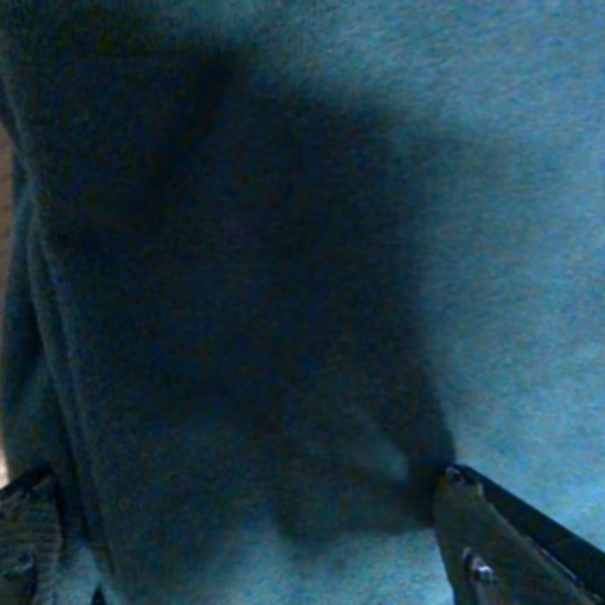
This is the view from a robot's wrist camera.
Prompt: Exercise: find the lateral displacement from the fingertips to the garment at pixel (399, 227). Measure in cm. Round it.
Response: right 3

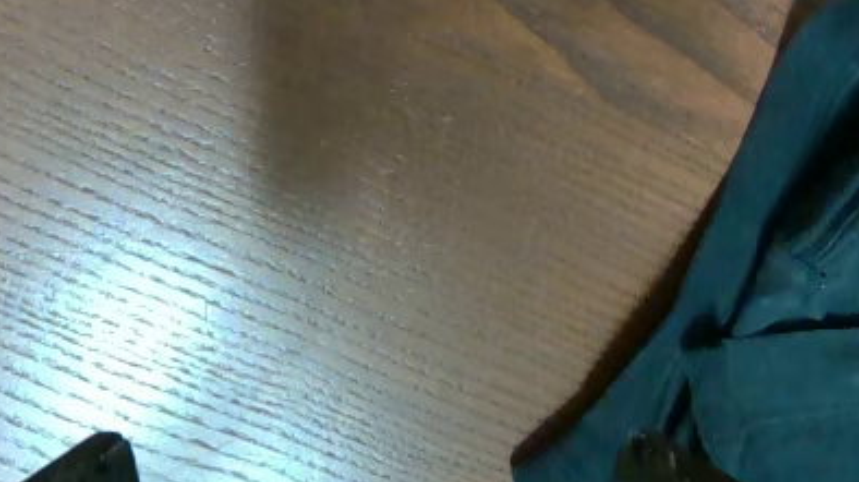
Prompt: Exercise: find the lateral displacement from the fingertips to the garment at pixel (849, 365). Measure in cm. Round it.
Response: right 14

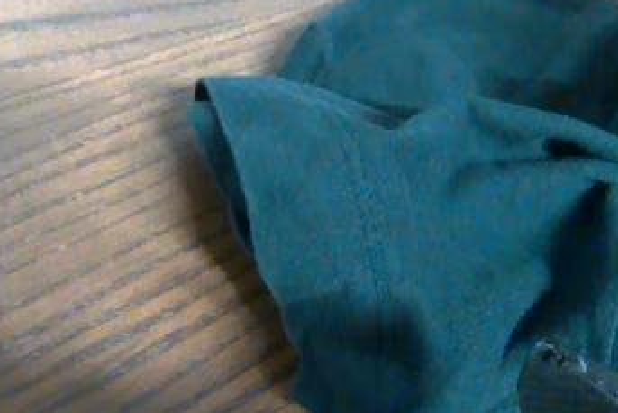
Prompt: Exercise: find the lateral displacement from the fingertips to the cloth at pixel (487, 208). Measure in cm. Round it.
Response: right 6

